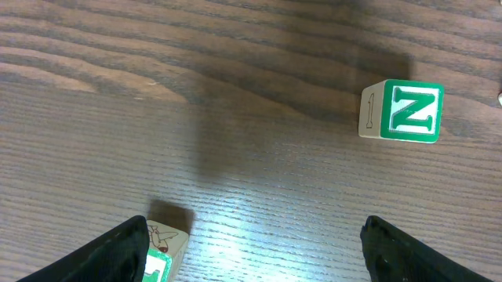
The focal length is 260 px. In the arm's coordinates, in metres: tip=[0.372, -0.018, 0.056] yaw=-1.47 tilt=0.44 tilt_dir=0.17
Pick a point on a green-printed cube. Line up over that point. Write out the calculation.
Green-printed cube: pixel (167, 250)
Going straight down, the gripper lands at: (254, 193)
Gap right in the image: about -0.047 m
Gap up in the image: about -0.026 m
Image right, in the arm's axes = (cos(yaw), sin(yaw)) = (cos(-1.47), sin(-1.47)) = (0.101, -0.995)
Image up, in the arm's axes = (-sin(yaw), cos(yaw)) = (0.995, 0.101)
Move = gap right * image right + gap up * image up = -0.047 * (0.101, -0.995) + (-0.026) * (0.995, 0.101) = (-0.031, 0.044) m
New position = tip + move = (0.372, -0.018) + (-0.031, 0.044) = (0.341, 0.026) m
Distance to move = sqrt((-0.031)^2 + 0.044^2) = 0.054 m
Lined up already (within 0.02 m)? 0.054 >= 0.02, so no
